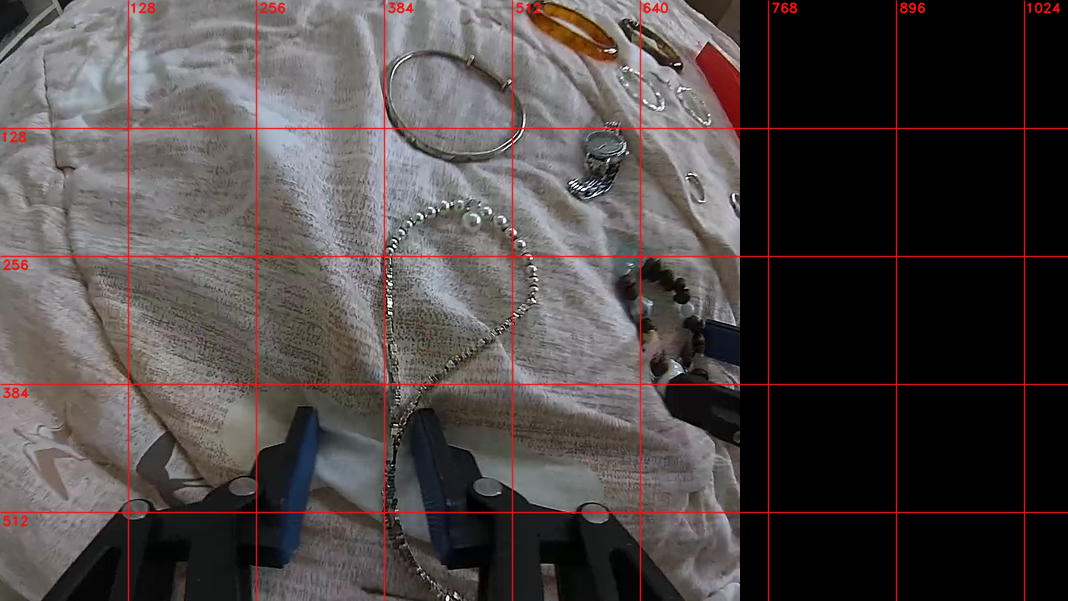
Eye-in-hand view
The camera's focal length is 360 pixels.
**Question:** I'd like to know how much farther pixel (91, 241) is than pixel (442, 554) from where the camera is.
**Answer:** 54 mm

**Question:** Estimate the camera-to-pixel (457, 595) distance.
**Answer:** 80 mm

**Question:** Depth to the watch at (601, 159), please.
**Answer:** 144 mm

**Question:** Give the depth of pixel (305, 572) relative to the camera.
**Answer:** 79 mm

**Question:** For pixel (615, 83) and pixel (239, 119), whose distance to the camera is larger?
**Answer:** pixel (615, 83)

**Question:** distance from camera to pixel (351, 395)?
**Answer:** 102 mm

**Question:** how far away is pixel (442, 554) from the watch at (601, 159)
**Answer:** 180 mm

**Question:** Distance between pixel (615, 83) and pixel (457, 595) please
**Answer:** 276 mm

